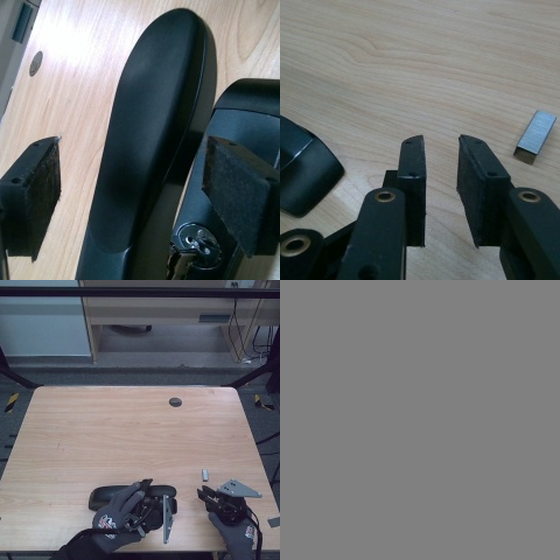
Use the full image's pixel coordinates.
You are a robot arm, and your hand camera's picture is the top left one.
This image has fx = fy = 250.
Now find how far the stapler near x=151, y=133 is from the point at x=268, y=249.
approximately 5 cm
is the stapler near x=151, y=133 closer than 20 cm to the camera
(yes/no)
yes
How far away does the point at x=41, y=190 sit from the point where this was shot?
approximately 8 cm
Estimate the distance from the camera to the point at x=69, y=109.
approximately 33 cm
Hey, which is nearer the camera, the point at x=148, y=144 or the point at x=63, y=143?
the point at x=148, y=144
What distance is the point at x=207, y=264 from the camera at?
approximately 15 cm
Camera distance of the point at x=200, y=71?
approximately 9 cm
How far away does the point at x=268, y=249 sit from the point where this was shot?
approximately 8 cm
